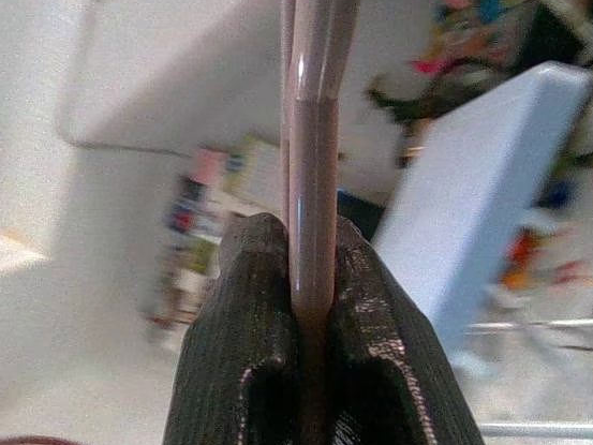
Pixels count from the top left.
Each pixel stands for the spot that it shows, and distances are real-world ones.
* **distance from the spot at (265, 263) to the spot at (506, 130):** 47.4 centimeters
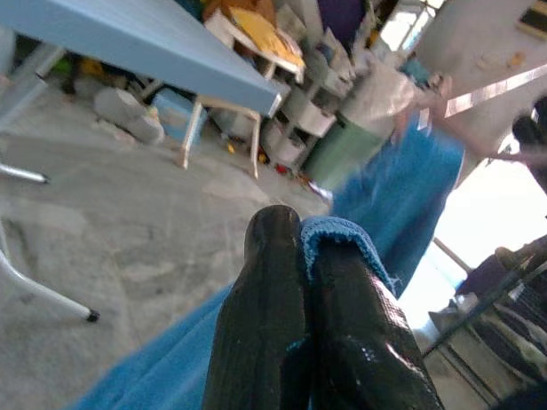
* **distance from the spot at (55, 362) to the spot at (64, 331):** 7.6 centimeters
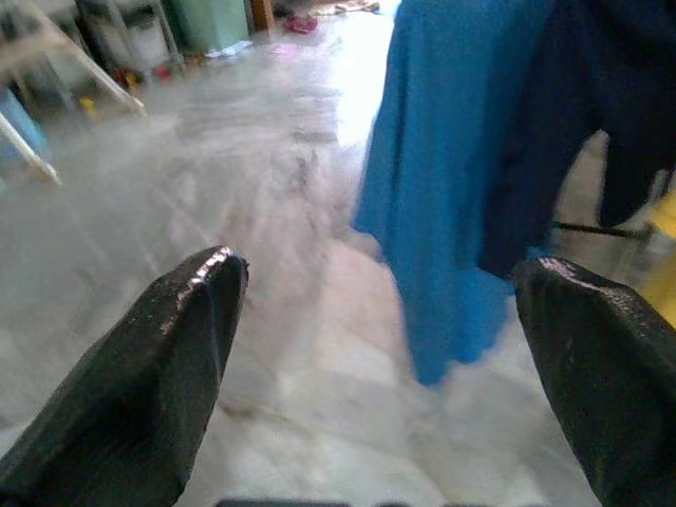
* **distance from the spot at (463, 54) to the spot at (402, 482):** 70.0 centimeters
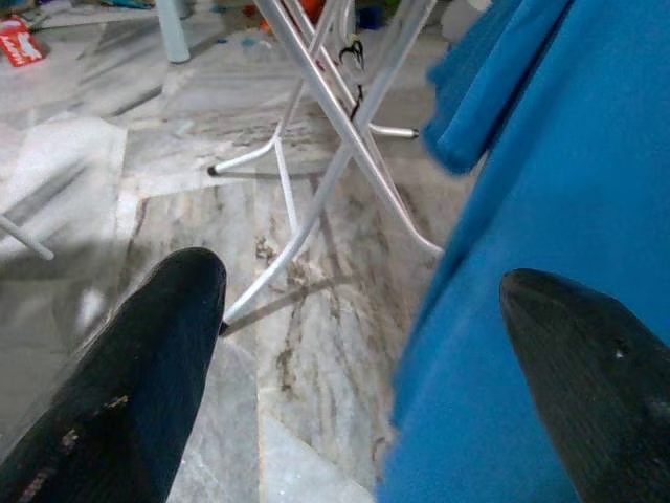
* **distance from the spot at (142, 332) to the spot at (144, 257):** 100.3 centimeters
